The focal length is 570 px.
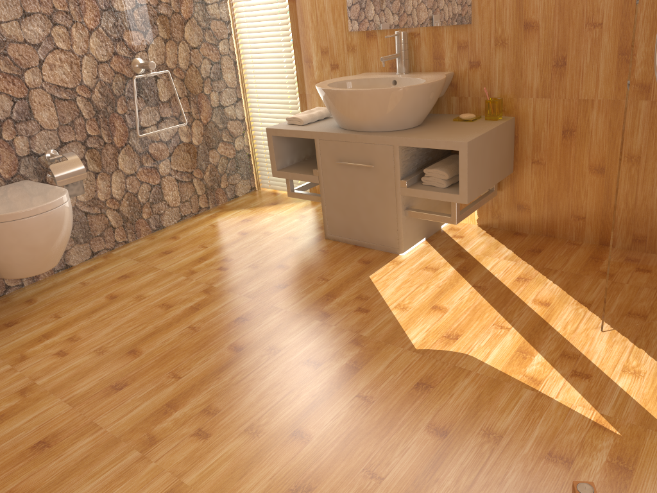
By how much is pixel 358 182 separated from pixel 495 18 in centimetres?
95

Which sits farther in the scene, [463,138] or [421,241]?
[421,241]

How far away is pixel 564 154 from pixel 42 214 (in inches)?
88.3

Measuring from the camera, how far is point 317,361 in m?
1.98

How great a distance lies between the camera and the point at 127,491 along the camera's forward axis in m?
1.51

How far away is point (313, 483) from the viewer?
148 cm

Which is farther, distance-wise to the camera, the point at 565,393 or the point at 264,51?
the point at 264,51

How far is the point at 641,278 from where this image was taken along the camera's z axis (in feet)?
6.17

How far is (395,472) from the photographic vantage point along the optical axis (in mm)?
1484

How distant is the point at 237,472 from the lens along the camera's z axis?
5.05ft

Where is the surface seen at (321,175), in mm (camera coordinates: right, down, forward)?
(-37, -355, 2853)

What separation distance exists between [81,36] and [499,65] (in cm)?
201

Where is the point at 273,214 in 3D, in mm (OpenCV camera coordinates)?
(-330, -191, 3428)

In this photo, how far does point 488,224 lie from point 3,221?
2.21 metres

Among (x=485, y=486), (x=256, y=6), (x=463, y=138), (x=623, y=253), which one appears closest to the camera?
(x=485, y=486)

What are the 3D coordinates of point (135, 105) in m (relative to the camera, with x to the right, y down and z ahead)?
(-1.00, -0.73, 2.95)

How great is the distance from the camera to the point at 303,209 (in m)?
3.46

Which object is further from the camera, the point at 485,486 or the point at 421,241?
the point at 421,241

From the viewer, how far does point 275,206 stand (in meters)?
3.57

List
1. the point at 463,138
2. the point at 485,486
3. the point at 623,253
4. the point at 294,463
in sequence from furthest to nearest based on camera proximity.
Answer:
the point at 463,138
the point at 623,253
the point at 294,463
the point at 485,486

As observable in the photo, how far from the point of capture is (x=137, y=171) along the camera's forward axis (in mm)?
3149

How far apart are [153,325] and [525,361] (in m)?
1.44

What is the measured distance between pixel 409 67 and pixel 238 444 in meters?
2.04
